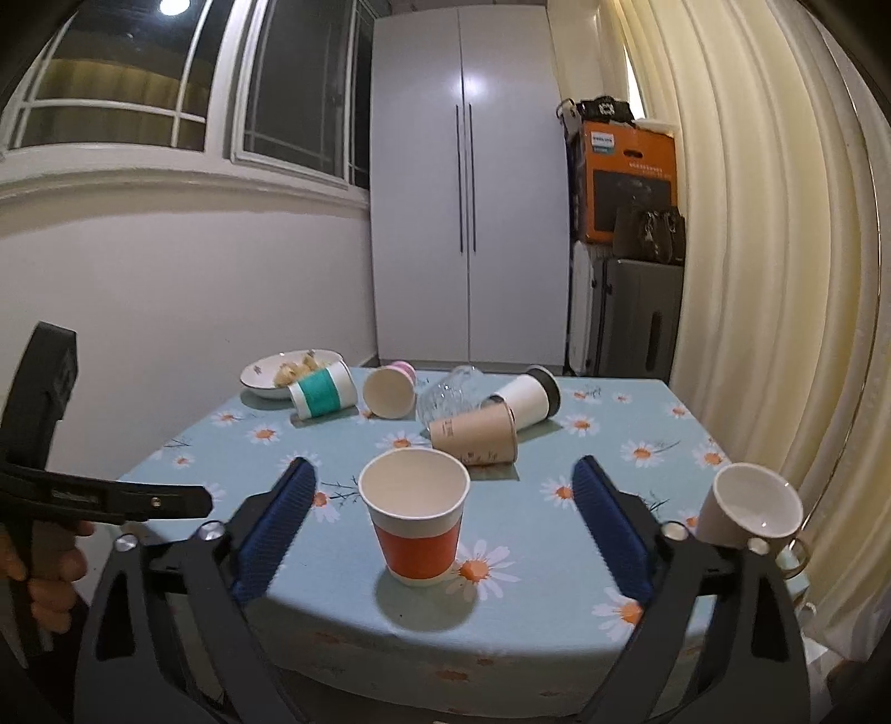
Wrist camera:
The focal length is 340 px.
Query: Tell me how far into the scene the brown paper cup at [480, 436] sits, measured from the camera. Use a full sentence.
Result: In camera coordinates, the brown paper cup at [480, 436] has a depth of 34.7 cm.
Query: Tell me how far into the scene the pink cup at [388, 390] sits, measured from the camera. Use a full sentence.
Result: In camera coordinates, the pink cup at [388, 390] has a depth of 47.7 cm.
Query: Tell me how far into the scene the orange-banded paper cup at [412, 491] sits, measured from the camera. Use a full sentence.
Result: In camera coordinates, the orange-banded paper cup at [412, 491] has a depth of 23.5 cm.
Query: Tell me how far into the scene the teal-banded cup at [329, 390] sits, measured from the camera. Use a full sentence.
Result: In camera coordinates, the teal-banded cup at [329, 390] has a depth of 47.4 cm.
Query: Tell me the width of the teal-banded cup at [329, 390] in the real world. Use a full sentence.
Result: A gripper closing on the teal-banded cup at [329, 390] needs an opening of about 6.4 cm.
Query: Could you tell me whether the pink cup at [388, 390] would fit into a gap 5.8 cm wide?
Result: No.
